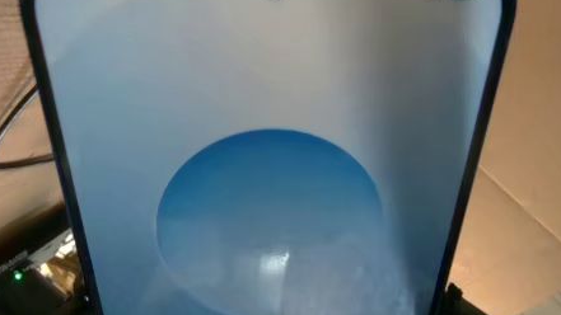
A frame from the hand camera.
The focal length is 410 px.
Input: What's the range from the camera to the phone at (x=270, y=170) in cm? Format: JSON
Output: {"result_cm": 7.6}
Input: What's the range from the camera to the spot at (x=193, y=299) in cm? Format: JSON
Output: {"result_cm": 8.6}
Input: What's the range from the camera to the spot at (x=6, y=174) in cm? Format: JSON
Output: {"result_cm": 32.5}
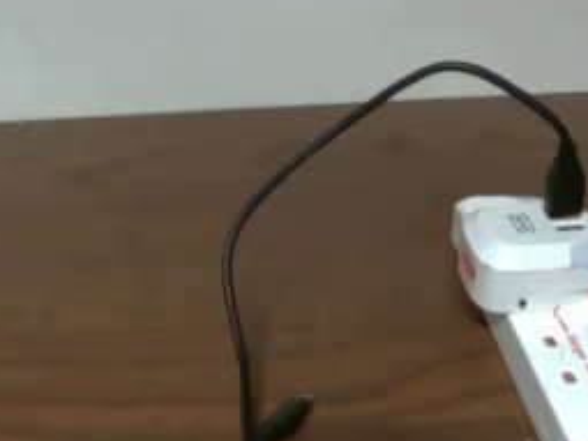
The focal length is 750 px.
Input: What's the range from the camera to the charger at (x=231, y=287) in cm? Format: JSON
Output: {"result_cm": 40.7}
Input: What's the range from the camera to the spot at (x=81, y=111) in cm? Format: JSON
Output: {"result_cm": 60.7}
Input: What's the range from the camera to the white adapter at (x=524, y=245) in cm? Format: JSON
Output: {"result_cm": 33.1}
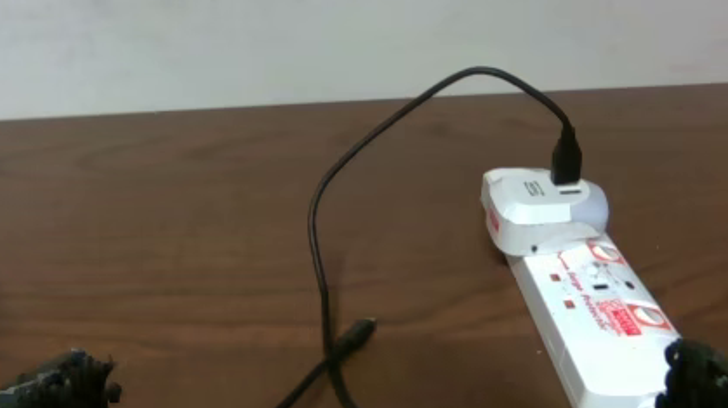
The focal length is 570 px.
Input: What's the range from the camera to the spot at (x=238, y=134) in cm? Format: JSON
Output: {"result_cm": 56.2}
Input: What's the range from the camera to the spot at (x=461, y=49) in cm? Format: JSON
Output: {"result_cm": 58.8}
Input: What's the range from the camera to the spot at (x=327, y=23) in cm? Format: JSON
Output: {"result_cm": 56.7}
